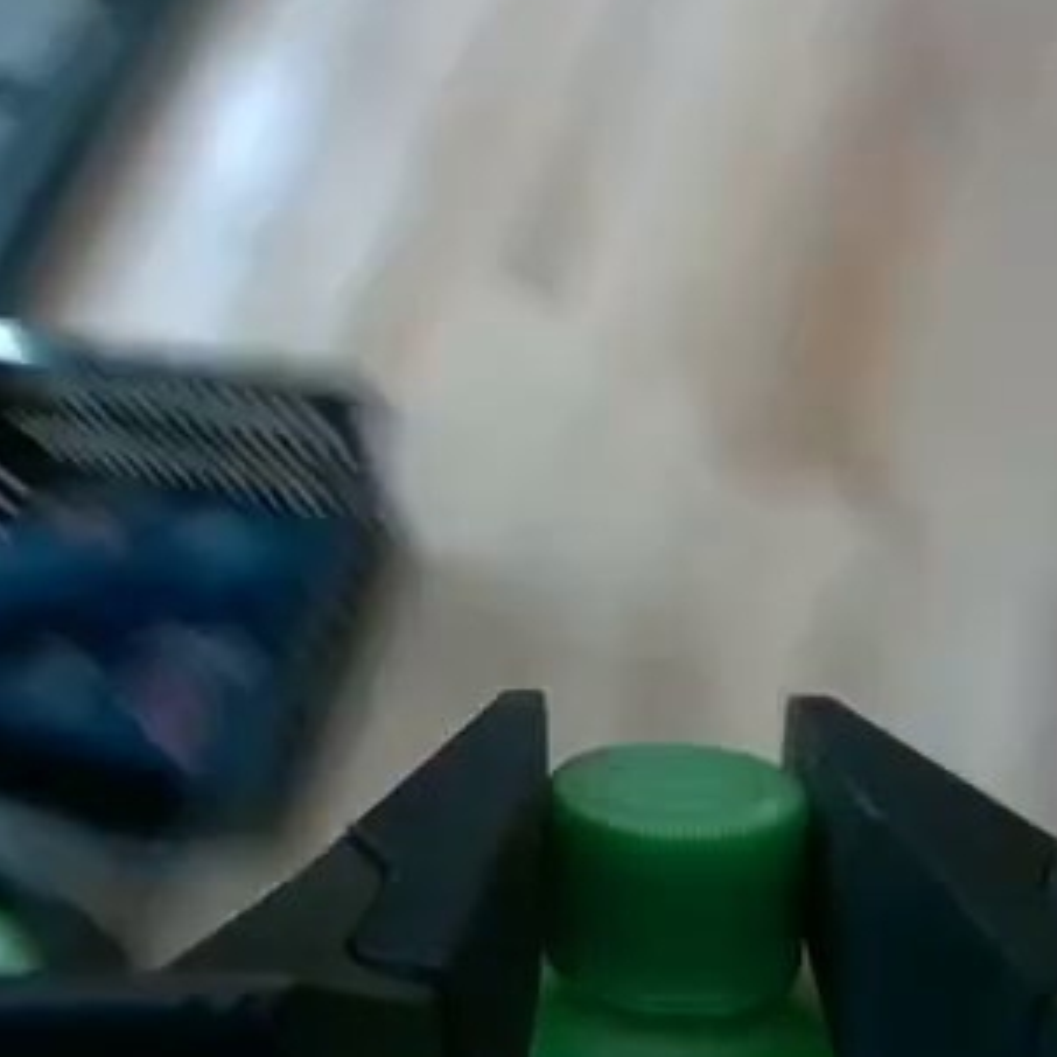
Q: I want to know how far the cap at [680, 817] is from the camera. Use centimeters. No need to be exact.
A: 9
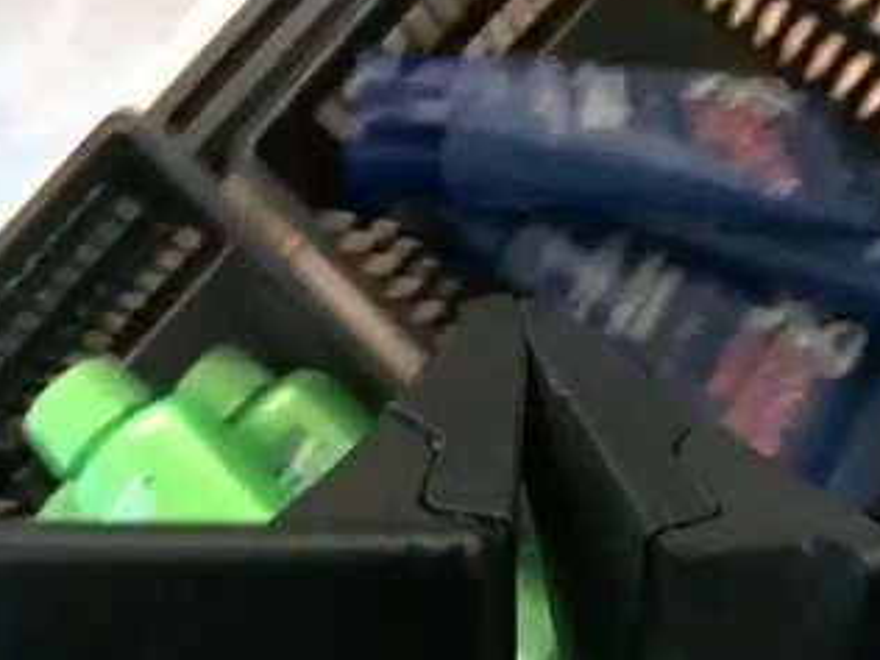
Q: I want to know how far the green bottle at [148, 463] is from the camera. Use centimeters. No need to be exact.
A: 17
